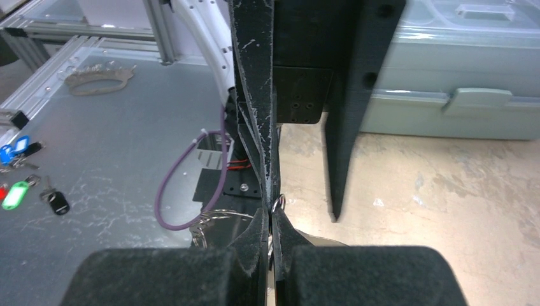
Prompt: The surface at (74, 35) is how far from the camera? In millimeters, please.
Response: 842 mm

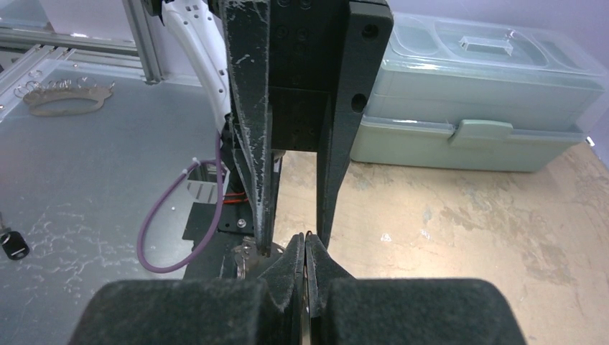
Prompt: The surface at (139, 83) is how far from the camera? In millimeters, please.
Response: 672 mm

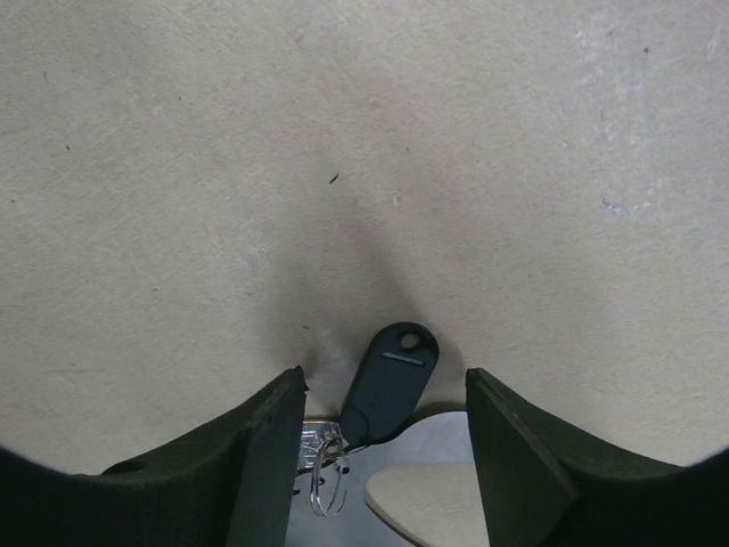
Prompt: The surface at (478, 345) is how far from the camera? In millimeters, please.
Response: 153 mm

